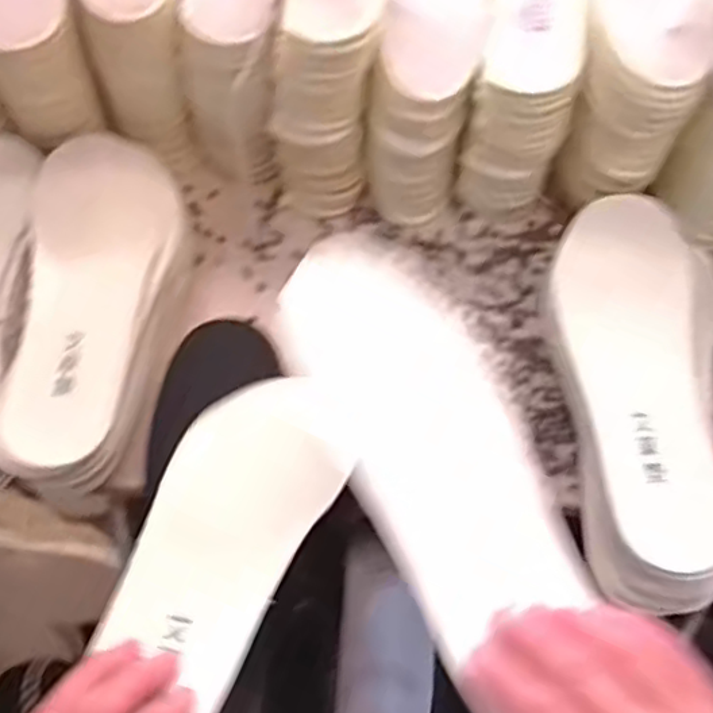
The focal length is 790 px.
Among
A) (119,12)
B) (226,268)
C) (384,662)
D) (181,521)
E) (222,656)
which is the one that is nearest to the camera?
(222,656)

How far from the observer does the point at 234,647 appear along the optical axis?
34.5cm

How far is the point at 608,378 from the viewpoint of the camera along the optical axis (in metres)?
0.48

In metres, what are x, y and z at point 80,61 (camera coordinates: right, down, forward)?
(-0.185, -0.196, 0.538)

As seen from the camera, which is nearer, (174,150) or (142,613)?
(142,613)

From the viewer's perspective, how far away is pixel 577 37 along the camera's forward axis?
514 millimetres

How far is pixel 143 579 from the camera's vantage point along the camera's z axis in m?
0.37

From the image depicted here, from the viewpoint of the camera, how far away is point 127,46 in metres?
0.53

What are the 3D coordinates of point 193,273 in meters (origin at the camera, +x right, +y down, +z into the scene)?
(-0.119, -0.060, 0.576)

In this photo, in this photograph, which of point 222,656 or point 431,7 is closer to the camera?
point 222,656

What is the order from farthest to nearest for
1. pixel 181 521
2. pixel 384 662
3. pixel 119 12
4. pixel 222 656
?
pixel 119 12, pixel 384 662, pixel 181 521, pixel 222 656

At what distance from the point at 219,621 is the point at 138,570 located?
0.05m

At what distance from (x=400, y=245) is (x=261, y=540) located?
11.31 inches

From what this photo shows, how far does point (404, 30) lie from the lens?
546mm

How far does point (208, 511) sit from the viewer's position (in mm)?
392

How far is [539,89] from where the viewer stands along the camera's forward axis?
501 mm

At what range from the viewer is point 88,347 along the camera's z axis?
475 mm

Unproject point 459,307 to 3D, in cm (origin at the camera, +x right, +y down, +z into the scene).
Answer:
(7.3, -3.4, 56.5)

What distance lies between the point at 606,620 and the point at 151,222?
1.232 feet

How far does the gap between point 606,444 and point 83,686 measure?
30.5 centimetres

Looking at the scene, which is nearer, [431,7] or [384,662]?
[384,662]

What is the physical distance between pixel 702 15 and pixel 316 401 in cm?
33.4

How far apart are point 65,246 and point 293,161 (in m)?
0.17
